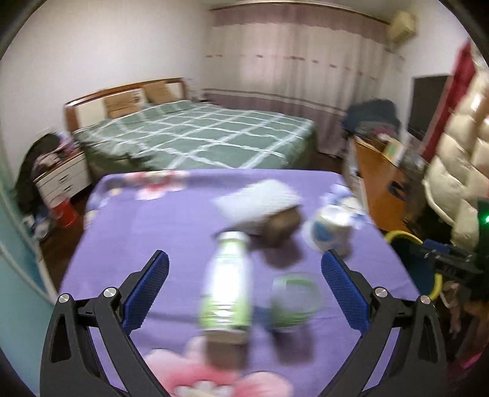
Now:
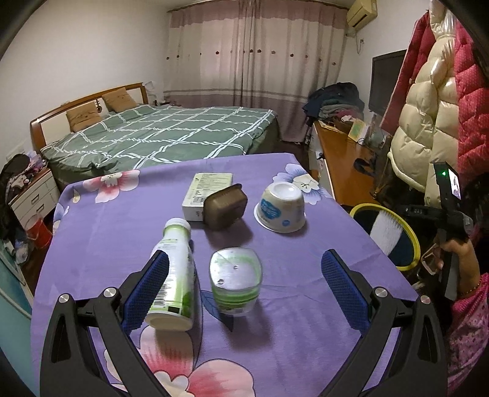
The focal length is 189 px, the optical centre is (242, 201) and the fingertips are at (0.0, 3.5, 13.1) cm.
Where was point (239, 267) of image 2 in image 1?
[299, 289]
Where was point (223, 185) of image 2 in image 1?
[281, 203]
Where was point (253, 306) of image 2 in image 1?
[302, 324]
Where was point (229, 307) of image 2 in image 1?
[285, 325]
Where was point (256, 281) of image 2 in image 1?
[315, 303]
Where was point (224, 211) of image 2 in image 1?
[283, 229]
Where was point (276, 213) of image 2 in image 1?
[328, 237]
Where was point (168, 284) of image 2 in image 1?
[234, 302]
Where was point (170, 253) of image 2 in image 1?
[231, 268]
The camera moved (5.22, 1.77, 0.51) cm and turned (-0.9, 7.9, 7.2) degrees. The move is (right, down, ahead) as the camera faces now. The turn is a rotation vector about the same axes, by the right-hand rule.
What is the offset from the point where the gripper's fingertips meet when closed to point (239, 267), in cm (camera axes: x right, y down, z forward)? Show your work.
In image 1: (299, 289)
Lens distortion: too large to triangulate
Estimated depth ≈ 16.4 cm
Right of the camera ≈ -0.3 cm
Down from the camera ≈ 6.1 cm
Offset = (right, down, depth) − fingertips = (-0.3, 6.1, 16.4) − (0.0, 3.5, 13.1) = (-0.3, 2.6, 3.3) cm
Between the fingers? no
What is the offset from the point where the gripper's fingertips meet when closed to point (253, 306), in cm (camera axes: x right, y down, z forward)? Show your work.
In image 1: (302, 324)
Lens distortion: too large to triangulate
Estimated depth ≈ 18.4 cm
Right of the camera ≈ 1.2 cm
Down from the camera ≈ 11.5 cm
Offset = (right, down, depth) − fingertips = (1.2, 11.5, 18.4) − (0.0, 3.5, 13.1) = (1.2, 8.0, 5.3) cm
Between the fingers? no
